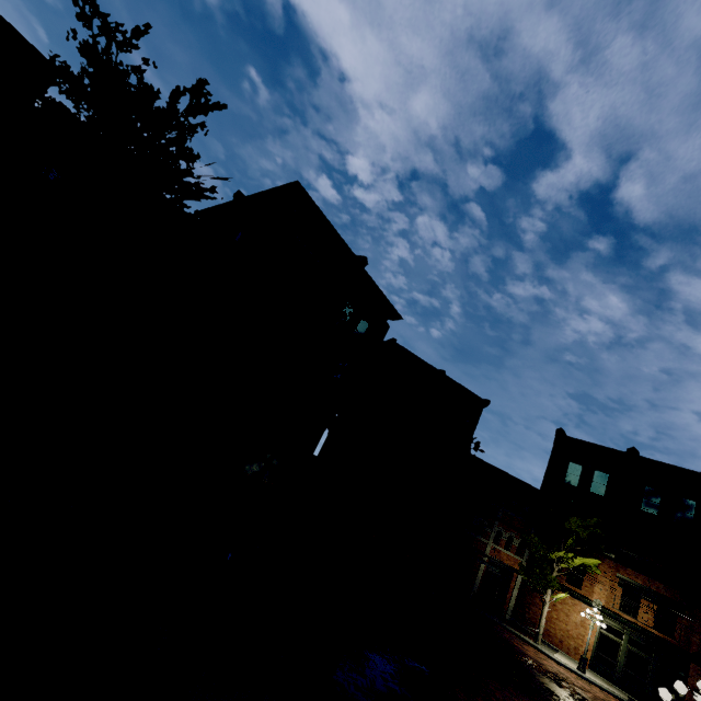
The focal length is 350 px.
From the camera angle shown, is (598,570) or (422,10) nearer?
(598,570)

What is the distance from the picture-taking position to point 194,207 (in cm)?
7775

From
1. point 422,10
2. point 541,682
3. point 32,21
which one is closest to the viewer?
point 541,682

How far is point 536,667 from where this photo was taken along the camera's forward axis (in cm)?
1806

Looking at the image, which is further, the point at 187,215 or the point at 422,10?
the point at 422,10

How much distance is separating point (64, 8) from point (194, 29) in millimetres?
20239

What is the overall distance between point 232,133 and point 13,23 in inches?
1368

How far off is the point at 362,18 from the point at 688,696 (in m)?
108

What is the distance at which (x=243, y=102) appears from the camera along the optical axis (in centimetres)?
7506

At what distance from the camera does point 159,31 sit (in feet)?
212

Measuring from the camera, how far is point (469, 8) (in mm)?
77938

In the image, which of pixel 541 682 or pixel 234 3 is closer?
pixel 541 682

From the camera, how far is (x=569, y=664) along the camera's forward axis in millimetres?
21750

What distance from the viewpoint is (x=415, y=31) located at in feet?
258

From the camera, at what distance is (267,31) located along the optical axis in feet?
234

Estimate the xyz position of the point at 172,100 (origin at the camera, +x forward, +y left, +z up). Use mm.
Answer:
(7172, 3642, 5121)

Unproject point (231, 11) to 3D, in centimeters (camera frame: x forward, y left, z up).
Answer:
(6775, 2297, 6553)

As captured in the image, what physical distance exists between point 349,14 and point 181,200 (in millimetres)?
93748

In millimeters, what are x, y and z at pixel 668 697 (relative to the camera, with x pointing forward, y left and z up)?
(8797, -7986, -8701)

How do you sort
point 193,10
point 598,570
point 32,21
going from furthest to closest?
point 193,10
point 32,21
point 598,570

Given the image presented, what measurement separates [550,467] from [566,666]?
13.4 m

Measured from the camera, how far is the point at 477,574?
87.7 feet

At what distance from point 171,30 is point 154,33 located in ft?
10.1
